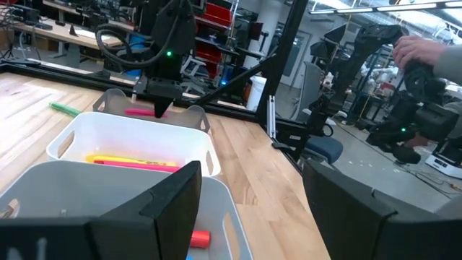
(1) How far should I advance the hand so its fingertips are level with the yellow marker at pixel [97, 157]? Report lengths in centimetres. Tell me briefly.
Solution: Approximately 23.1 cm.
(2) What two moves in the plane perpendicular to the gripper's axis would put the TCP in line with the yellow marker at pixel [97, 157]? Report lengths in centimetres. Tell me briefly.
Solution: Go 22.4 cm to the left and 10.6 cm down.
